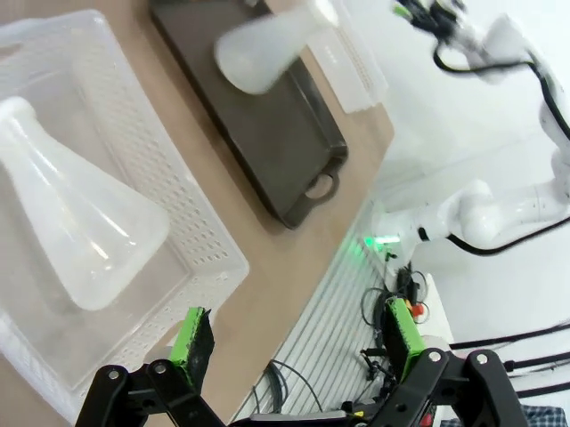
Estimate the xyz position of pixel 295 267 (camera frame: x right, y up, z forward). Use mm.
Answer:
(16, -74, 471)

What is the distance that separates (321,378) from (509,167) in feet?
4.766

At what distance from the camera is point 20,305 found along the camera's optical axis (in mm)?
192

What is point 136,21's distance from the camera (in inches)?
13.01

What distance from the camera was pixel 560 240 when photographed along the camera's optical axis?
1251mm

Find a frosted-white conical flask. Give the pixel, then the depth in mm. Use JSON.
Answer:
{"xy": [76, 209], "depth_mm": 190}

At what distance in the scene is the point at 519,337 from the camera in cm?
86.5

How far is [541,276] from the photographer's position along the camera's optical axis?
54.61 inches

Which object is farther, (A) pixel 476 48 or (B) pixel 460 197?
(B) pixel 460 197

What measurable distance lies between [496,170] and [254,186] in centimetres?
155.3

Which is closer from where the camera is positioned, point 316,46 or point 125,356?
point 125,356

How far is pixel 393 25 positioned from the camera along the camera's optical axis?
130.9 centimetres

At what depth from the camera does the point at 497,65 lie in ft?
1.831

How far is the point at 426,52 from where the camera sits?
51.77 inches

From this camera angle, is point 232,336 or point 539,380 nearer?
point 232,336

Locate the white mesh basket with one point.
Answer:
(207, 233)

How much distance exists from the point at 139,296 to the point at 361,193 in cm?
53.0

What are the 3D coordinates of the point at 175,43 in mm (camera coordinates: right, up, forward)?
(-139, 220, 351)

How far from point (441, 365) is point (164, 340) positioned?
0.734 feet
